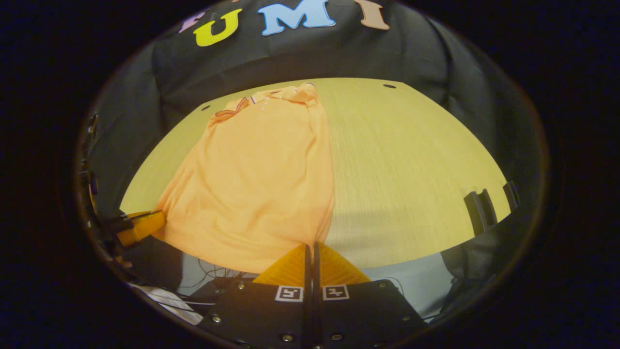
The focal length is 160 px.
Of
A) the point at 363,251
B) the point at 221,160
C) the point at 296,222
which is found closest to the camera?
the point at 363,251

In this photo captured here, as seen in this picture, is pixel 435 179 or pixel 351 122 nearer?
pixel 435 179

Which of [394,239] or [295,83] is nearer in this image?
[394,239]

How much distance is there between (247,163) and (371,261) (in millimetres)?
228

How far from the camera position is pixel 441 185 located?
0.532 feet

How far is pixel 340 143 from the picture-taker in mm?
240

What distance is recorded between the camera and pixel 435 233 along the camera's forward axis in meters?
0.124

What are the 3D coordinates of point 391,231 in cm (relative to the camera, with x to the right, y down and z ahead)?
(8.6, 6.3, 13.9)

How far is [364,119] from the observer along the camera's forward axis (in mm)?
285

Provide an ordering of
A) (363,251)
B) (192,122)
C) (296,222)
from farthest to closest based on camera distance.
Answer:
(192,122) → (296,222) → (363,251)

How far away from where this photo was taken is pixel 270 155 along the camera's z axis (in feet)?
0.787

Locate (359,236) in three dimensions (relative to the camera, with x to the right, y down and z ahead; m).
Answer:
(0.049, 0.067, 0.142)

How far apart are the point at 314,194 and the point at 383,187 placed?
0.086 m

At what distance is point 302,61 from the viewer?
517 mm

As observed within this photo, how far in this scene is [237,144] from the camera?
274mm

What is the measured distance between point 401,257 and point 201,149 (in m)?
0.396

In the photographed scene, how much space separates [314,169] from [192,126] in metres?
0.530

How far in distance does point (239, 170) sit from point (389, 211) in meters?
0.218

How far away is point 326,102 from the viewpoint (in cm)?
36.1

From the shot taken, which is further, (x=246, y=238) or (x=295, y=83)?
(x=295, y=83)

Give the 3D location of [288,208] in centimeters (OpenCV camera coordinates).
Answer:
(-2.4, 3.9, 17.2)

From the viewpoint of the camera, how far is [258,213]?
0.170m

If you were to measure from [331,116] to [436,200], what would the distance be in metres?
0.269
